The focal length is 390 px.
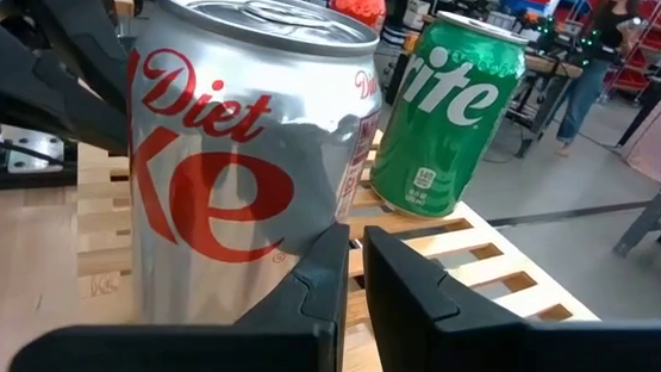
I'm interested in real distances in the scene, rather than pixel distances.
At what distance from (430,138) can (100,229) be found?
181 millimetres

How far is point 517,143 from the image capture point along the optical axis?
3.47 meters

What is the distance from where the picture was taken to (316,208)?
10.4 cm

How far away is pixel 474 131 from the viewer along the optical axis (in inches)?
8.78

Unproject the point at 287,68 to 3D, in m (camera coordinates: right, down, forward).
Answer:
(-0.010, -0.027, 0.090)

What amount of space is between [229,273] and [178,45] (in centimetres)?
6.0

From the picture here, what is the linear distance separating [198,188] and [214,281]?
2.9 cm

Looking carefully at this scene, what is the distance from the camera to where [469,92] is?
211 mm

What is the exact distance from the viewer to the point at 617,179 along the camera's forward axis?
3.55 meters

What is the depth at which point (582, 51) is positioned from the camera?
2.96 m

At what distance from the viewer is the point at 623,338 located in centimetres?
3.6

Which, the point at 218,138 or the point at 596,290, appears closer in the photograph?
the point at 218,138

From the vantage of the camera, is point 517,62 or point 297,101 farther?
point 517,62

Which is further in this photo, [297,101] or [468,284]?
[468,284]

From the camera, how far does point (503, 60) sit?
0.677 feet

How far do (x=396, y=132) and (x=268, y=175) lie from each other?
0.536ft

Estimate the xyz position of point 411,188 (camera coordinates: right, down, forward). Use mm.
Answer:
(51, 2, 246)

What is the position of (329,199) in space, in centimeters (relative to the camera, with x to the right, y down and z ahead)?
(0.0, 0.4, 10.6)

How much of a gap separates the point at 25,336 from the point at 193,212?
299mm

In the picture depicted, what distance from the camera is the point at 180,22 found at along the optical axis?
0.09 metres

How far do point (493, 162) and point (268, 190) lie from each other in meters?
3.35

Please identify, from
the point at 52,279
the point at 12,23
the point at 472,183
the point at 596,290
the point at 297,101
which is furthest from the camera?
the point at 472,183

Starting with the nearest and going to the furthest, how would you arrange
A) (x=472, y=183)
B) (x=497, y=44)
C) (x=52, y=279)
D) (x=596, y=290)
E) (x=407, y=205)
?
(x=497, y=44) < (x=407, y=205) < (x=52, y=279) < (x=596, y=290) < (x=472, y=183)
